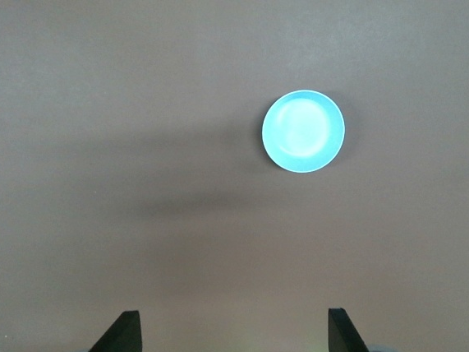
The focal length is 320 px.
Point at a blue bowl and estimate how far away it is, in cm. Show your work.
Position in the image: (304, 125)
Edges: (262, 131), (344, 131)
Apparent size = 344 - 262 = 82 px
Physical size ~ 12.5 cm
Distance from the camera = focal length * physical size / apparent size = 320 * 12.5 / 82 = 48.8 cm
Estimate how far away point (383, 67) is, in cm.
46.5
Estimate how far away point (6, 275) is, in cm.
63.7
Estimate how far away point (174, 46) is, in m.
0.470
